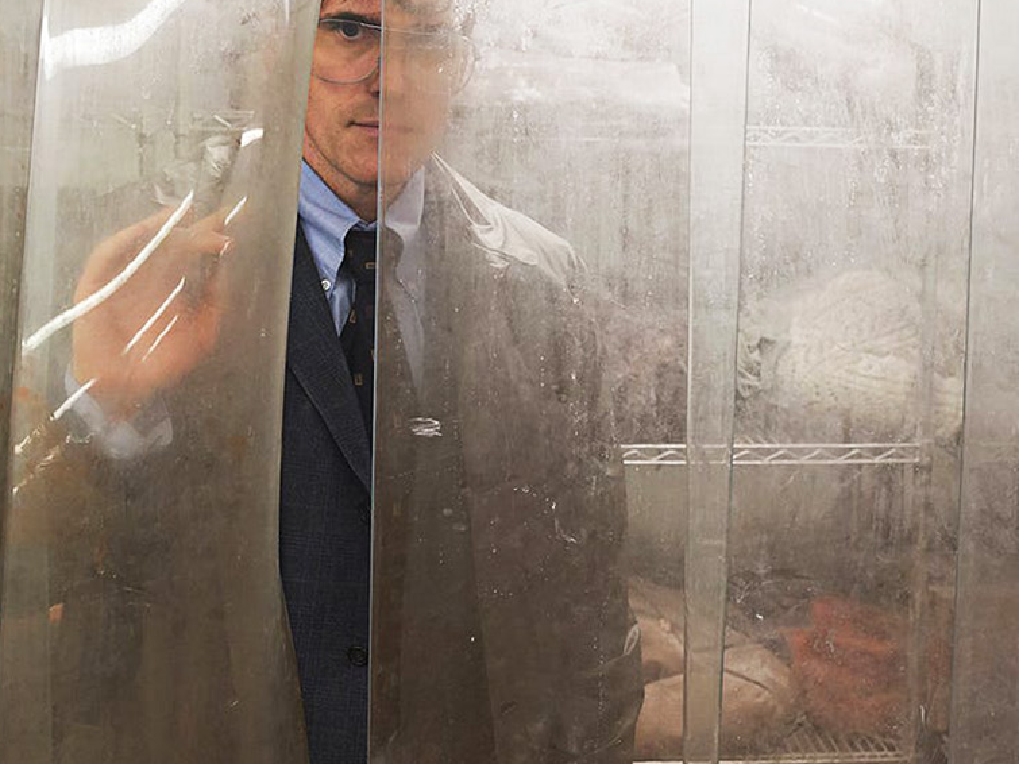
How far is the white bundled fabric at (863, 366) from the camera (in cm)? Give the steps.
Edge pixels: (736, 363), (962, 363)
Actual size ≈ 20.5 cm
Size in pixels = 962 - 736 = 226 px
Focal length ≈ 1260 px
Distance from the camera = focal length × actual size / size in pixels = 1260 × 20.5 / 226 = 114.3 cm
